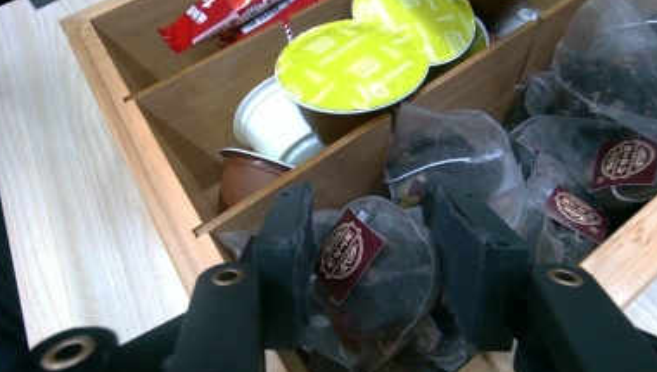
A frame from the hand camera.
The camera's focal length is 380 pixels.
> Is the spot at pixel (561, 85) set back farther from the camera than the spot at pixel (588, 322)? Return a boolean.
True
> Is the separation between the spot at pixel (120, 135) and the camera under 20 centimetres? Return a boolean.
True
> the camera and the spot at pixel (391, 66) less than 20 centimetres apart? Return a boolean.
True
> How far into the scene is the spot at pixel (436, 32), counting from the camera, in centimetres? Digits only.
15.3
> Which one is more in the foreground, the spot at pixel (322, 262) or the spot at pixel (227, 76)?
spot at pixel (322, 262)
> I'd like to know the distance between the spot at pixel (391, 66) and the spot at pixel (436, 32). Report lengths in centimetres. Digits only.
4.5
